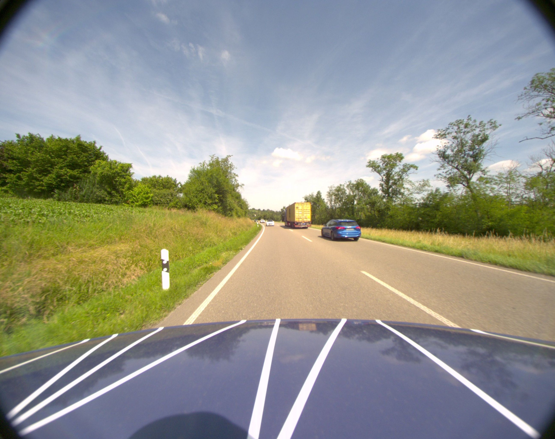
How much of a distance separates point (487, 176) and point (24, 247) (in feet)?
164

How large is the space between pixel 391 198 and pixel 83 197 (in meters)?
56.3

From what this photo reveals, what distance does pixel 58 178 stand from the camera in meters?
19.8

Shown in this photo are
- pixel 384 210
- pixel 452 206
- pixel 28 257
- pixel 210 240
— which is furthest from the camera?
pixel 384 210

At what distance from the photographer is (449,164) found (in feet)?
113

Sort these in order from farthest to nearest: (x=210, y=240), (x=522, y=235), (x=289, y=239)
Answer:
(x=522, y=235) → (x=289, y=239) → (x=210, y=240)

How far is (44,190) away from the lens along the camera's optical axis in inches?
785

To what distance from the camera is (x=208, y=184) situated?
2474 cm

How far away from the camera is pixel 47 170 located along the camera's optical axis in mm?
20253

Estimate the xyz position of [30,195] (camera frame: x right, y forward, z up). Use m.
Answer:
(-24.55, 19.29, 2.55)

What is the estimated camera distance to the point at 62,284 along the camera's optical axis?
4.29m

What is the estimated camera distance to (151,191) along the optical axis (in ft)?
74.5

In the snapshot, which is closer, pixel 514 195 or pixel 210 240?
pixel 210 240

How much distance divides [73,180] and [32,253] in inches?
857

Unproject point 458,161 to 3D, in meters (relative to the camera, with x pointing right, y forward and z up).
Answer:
(28.91, 31.31, 9.65)

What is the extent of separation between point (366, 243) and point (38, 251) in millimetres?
13540

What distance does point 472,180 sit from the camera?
107 feet

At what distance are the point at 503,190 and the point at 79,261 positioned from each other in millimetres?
44078

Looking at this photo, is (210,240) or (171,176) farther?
(171,176)

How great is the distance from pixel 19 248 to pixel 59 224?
2.48 metres

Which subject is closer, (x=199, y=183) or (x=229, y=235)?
(x=229, y=235)

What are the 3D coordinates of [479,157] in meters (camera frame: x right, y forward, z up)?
(34.49, 33.42, 10.89)

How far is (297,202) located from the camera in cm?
2707
